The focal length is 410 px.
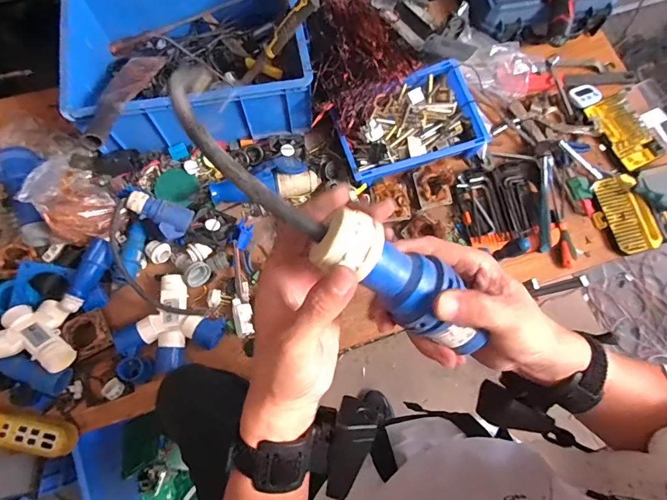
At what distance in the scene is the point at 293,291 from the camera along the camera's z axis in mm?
260

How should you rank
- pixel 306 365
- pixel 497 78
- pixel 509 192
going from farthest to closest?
pixel 497 78 → pixel 509 192 → pixel 306 365

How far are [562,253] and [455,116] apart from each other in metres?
0.390

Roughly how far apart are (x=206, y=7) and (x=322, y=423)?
104.6 cm

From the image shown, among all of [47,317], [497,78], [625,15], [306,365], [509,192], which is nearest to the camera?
[306,365]

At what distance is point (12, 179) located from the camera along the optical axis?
0.869m

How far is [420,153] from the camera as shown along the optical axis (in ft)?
2.921

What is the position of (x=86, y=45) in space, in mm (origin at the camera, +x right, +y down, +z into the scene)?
(-552, -459, 935)

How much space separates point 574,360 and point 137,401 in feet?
2.624

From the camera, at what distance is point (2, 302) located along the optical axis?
823mm

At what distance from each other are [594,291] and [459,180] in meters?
1.157

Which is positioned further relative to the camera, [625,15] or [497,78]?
[625,15]

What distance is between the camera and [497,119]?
993mm

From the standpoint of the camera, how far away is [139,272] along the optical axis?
87.6 centimetres

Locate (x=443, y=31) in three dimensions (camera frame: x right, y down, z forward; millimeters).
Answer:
(255, -504, 937)

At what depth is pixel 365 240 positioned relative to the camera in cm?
22.6

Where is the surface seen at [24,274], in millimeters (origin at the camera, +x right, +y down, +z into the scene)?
(-603, 48, 817)

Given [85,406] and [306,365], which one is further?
[85,406]

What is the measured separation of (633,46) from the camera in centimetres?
206.3

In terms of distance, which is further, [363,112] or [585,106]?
[585,106]

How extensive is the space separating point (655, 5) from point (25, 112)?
106.85 inches

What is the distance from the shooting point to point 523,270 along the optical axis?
91.8 centimetres

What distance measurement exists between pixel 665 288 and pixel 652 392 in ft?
5.980
